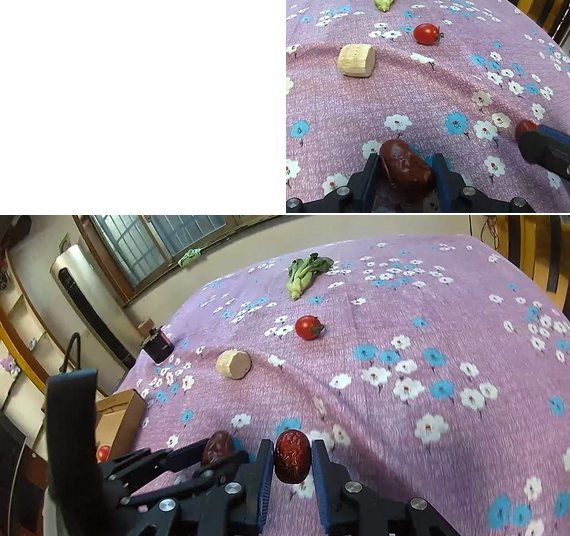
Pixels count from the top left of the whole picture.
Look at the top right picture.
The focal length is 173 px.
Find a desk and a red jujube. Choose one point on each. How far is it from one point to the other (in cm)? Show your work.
Desk: at (470, 64), depth ≈ 20.1 cm
Red jujube: at (405, 172), depth ≈ 9.9 cm
Difference in the image plane ≈ 12.7 cm
Depth difference = 20.1 − 9.9 = 10.2 cm
Straight-line distance = √(difference in the image plane² + depth difference²) = √(12.7² + 10.2²) = 16.3 cm
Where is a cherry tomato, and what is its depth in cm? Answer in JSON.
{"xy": [426, 34], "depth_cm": 19.7}
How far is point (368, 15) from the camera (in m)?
0.256
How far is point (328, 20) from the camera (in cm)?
24.2
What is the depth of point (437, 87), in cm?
17.1
